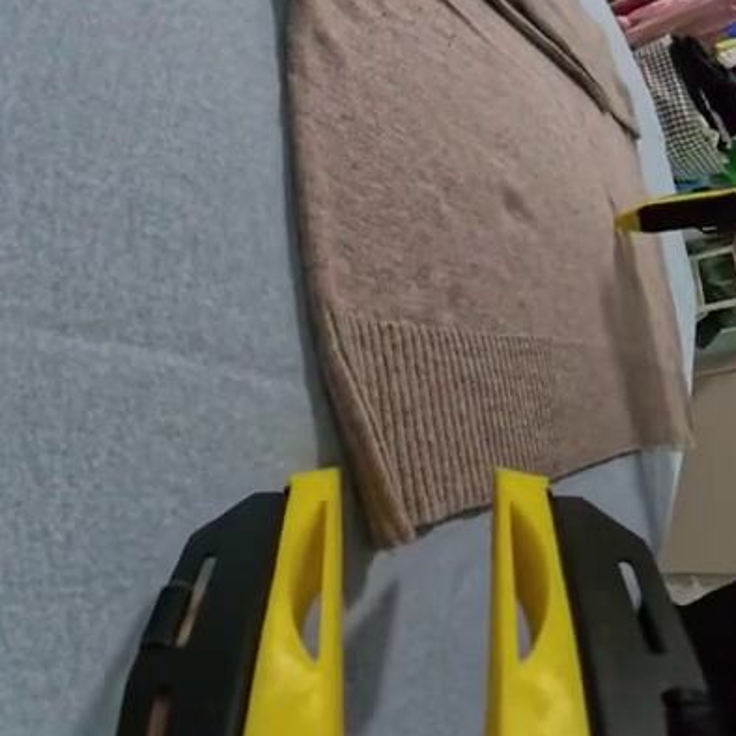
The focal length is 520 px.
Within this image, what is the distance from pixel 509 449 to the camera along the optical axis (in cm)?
25.8

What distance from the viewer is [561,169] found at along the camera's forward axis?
0.399 meters

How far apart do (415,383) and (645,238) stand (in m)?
0.461

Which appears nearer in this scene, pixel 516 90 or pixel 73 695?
pixel 73 695

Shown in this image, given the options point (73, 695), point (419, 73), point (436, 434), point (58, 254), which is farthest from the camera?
point (419, 73)

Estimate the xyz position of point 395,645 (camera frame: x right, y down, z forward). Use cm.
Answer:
(0.9, 10.6, 18.3)

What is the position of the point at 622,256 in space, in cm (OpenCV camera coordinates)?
(23.4, -11.3, 46.1)

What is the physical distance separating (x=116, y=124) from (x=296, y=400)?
4.45 inches

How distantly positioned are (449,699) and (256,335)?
170mm

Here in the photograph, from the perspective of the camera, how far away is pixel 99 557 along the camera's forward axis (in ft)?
0.411

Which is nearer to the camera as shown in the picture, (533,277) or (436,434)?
(436,434)

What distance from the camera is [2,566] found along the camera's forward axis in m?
0.108

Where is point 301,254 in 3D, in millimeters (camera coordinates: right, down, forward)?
(-25, -43, 200)

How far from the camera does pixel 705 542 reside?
1.952 m

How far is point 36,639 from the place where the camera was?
0.352ft

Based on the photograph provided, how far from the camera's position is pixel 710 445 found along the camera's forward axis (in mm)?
2067

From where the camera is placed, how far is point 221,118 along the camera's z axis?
189mm

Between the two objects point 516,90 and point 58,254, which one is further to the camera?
point 516,90

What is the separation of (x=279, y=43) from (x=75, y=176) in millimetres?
121

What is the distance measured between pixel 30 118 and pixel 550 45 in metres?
0.466

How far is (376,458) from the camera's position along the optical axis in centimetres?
18.7

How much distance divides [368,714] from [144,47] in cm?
26.1

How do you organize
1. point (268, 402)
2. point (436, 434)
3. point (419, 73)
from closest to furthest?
1. point (268, 402)
2. point (436, 434)
3. point (419, 73)
